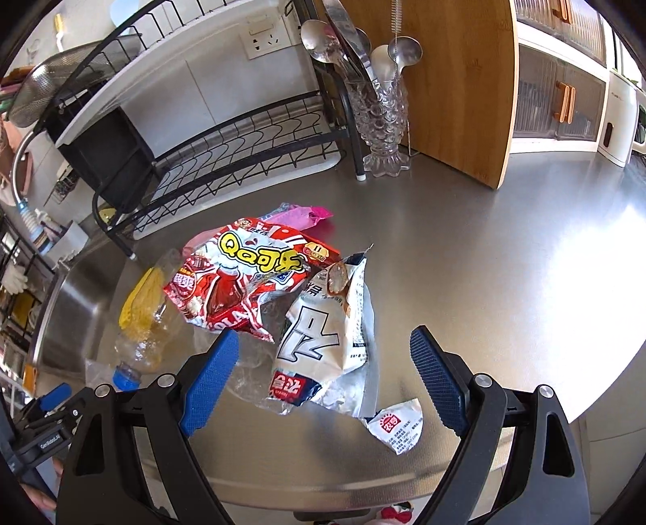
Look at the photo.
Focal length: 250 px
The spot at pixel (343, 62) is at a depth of 193 mm.
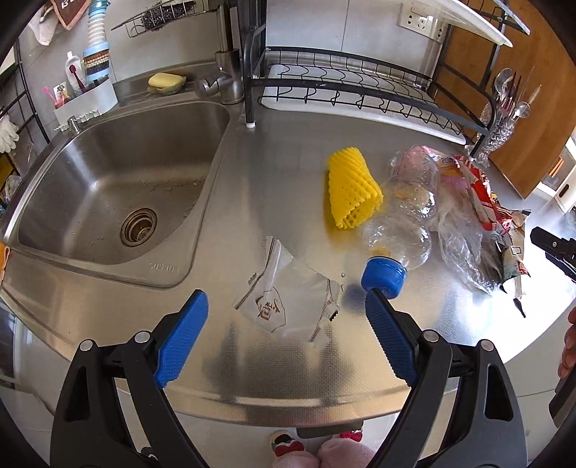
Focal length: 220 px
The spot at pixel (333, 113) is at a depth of 273 mm.
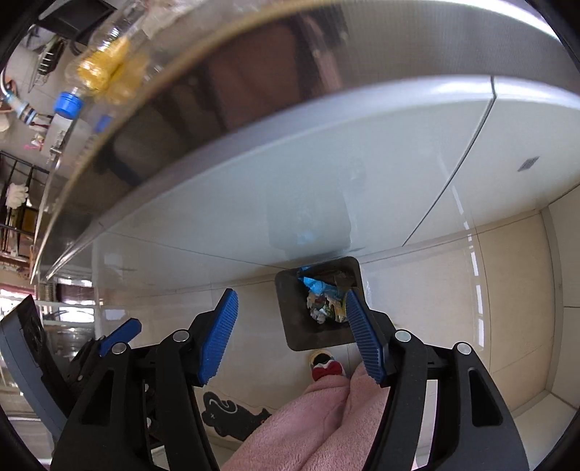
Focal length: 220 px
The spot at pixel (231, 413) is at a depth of 834 mm.
